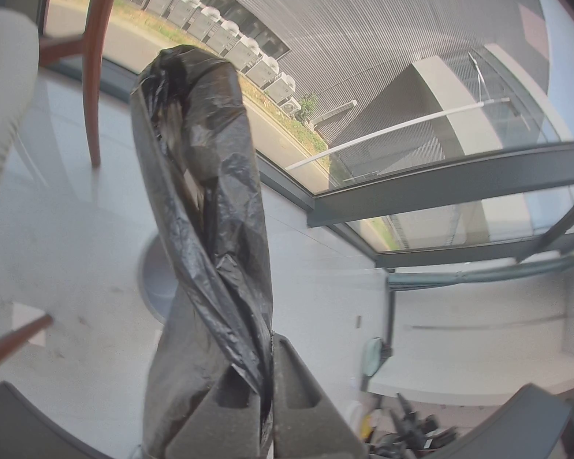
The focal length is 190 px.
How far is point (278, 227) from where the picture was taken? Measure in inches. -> 35.0
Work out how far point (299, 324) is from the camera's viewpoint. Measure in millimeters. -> 916
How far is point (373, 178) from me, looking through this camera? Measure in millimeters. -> 878
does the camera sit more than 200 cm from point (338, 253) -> no
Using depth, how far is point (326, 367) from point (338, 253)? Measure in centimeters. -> 79.6
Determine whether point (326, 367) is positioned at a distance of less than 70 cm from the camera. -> no
